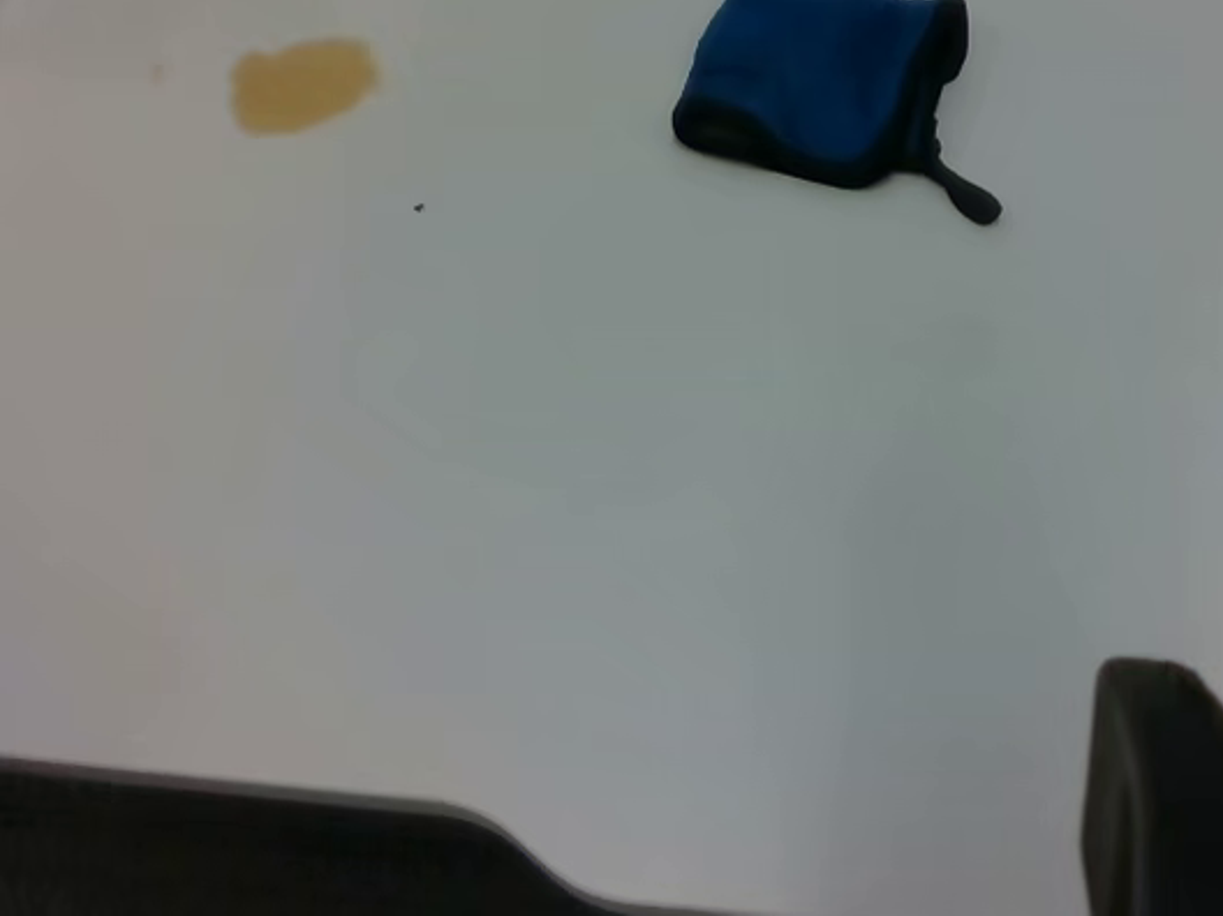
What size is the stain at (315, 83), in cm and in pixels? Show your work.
Actual size ≈ 6.4 cm
Edge pixels: (234, 101), (377, 71)
Apparent size = √((377 − 234)² + (101 − 71)²) = 146 px
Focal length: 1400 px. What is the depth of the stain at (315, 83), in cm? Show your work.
Depth = focal length × actual size ÷ apparent size = 1400 × 6.4 ÷ 146 = 61.4 cm
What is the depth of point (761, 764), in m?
0.467
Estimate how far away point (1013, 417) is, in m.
0.541
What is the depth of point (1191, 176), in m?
0.606
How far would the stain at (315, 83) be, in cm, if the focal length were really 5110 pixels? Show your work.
Depth = focal length × actual size ÷ apparent size = 5110 × 6.4 ÷ 146 = 224.0 cm
